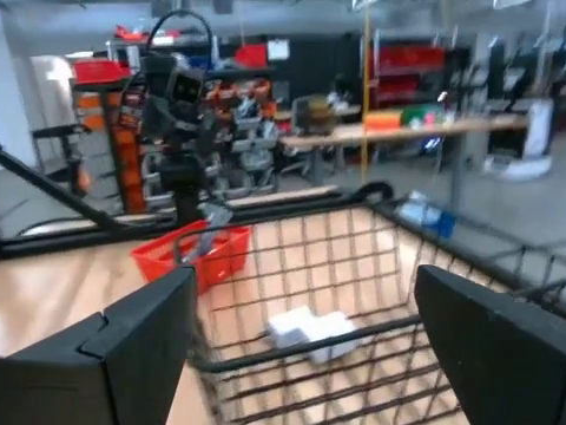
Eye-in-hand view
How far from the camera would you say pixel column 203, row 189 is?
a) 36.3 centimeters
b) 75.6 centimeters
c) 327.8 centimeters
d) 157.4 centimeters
b
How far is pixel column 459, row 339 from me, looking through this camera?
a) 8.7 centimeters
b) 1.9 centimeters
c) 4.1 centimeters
a
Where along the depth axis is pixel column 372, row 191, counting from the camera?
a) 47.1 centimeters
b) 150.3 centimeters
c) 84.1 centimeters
c
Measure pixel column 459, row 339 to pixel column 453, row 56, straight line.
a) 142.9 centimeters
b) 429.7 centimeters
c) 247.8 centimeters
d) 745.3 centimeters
b
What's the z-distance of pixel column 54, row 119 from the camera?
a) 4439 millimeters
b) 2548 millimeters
a
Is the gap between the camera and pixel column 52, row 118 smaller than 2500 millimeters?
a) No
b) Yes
a
